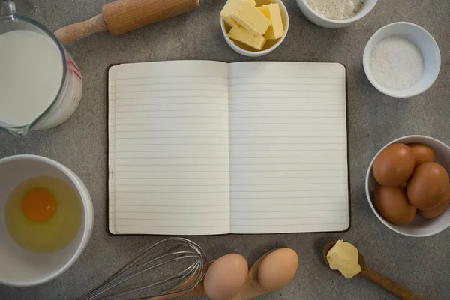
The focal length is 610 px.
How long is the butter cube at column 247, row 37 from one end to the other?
approximately 3.7cm
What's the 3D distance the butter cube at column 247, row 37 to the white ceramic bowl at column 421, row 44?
approximately 18.5cm
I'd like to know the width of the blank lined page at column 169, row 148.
approximately 12.3cm
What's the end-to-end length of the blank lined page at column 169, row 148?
approximately 18.0cm
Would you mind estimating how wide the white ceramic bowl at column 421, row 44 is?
approximately 7.8cm
